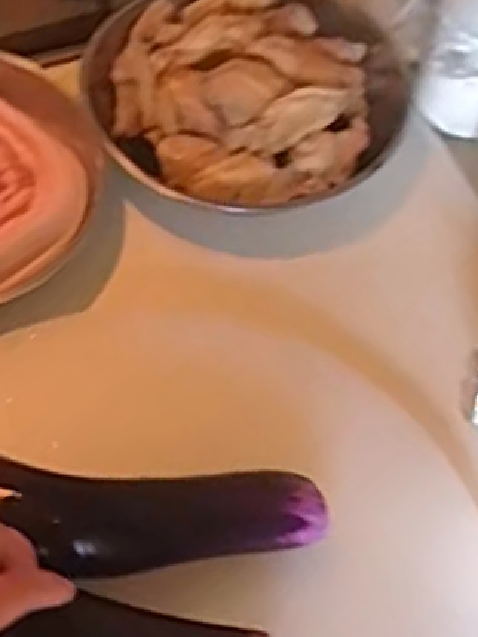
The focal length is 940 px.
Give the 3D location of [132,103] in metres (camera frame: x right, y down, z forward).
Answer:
(-0.074, -0.149, 0.674)

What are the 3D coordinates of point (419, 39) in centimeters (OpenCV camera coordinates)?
(12.6, -19.4, 68.6)

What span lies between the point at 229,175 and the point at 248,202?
22 mm

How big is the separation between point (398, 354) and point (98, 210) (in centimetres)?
21.2

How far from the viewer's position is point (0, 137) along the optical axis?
0.638 metres

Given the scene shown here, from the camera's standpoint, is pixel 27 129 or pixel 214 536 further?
pixel 27 129

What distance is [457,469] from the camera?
52.5 cm

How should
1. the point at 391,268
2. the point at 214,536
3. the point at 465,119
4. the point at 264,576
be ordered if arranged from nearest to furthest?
the point at 214,536 → the point at 264,576 → the point at 391,268 → the point at 465,119

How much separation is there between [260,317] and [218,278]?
0.041 metres

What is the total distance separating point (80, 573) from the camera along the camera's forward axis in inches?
17.68

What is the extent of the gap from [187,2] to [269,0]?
0.060 m

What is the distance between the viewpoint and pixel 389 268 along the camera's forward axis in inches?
23.73

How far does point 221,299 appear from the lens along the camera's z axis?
60.8 cm

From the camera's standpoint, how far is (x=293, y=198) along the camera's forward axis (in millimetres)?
640

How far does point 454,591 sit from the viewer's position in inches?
19.78

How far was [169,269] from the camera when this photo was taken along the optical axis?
0.619 m

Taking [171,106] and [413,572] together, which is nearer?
[413,572]

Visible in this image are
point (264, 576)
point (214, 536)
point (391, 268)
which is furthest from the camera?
point (391, 268)

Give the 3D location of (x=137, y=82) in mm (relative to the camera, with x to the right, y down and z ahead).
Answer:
(-71, -164, 676)

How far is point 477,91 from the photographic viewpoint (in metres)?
0.653

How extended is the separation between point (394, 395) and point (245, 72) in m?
0.245

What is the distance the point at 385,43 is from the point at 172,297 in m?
0.268

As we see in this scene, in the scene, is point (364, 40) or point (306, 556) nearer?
point (306, 556)
